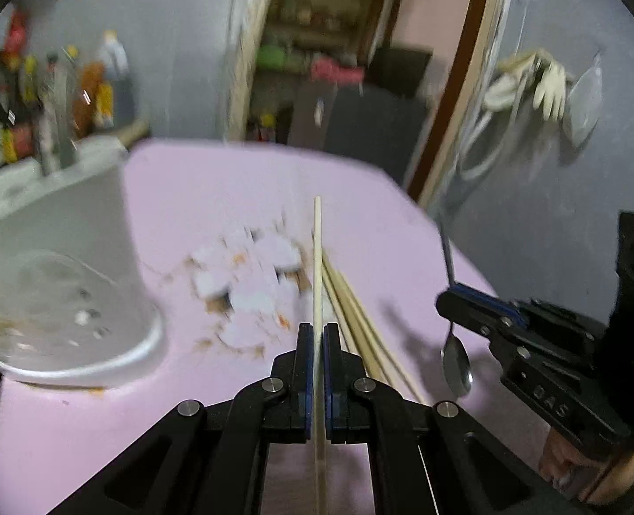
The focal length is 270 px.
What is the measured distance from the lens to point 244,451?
0.051 m

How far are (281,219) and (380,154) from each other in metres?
1.039

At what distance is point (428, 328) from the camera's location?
0.218m

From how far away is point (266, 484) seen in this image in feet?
0.338

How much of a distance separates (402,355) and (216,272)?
0.164 metres

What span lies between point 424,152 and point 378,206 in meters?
0.715

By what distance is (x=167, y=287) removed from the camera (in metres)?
0.189

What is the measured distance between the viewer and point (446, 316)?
0.495 ft

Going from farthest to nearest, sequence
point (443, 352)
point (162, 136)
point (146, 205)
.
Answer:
point (162, 136), point (146, 205), point (443, 352)

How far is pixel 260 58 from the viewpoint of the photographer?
1344mm

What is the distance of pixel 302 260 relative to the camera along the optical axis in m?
0.252

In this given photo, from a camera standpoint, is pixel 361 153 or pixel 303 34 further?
pixel 303 34

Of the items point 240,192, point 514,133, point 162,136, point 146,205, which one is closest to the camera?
point 146,205

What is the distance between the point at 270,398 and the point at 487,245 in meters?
0.963

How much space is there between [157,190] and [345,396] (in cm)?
32.5

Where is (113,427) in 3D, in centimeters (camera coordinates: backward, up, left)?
(-9.9, -10.0, 12.0)

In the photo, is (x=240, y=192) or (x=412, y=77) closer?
(x=240, y=192)

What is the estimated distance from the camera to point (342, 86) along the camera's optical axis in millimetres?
907

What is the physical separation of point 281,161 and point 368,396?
40.2cm

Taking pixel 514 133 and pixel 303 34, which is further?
pixel 303 34

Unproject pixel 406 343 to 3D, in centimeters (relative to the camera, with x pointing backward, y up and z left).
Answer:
(-20.2, -6.9, -7.2)

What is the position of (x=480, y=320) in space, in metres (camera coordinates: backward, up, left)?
(-0.131, -0.035, -0.093)

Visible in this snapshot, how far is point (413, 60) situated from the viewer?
3.195ft
